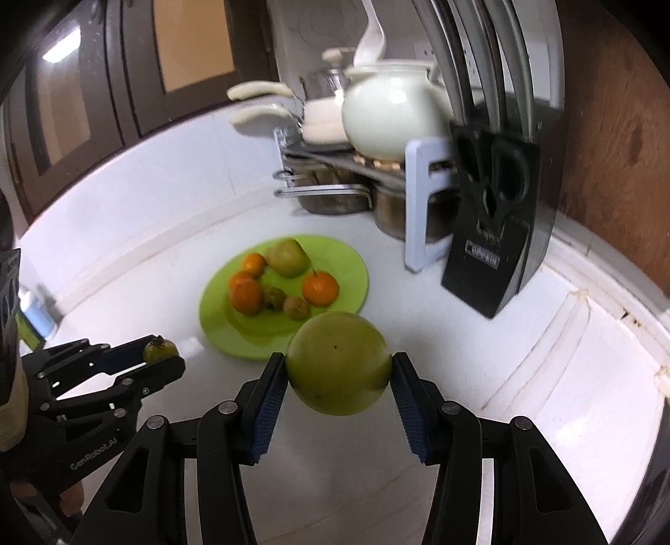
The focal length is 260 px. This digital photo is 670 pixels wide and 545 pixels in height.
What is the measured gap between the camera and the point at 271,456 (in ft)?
0.585

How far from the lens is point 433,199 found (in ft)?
1.010

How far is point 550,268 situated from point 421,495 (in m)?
0.359

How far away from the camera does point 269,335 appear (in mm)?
269

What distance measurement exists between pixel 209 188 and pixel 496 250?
54.7 cm

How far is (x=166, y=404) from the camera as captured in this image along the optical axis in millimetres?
216

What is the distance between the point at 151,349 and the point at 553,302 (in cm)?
42.5

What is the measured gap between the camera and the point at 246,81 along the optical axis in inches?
16.94

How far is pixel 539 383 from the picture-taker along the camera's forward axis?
0.185m

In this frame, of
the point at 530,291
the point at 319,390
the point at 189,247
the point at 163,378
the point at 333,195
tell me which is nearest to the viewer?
the point at 319,390

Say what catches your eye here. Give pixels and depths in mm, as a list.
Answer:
- large green apple [338,363]: 95 mm
- tomato [158,351]: 140 mm

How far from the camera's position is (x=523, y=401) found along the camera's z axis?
178 mm

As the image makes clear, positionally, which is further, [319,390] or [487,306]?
[487,306]

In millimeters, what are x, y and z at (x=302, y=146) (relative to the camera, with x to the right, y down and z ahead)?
(-68, -259, 420)

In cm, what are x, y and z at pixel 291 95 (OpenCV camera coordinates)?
(-8.8, -35.2, 37.0)

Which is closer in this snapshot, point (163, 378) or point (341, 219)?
point (163, 378)

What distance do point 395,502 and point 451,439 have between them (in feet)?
0.467

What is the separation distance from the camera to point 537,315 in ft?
0.804
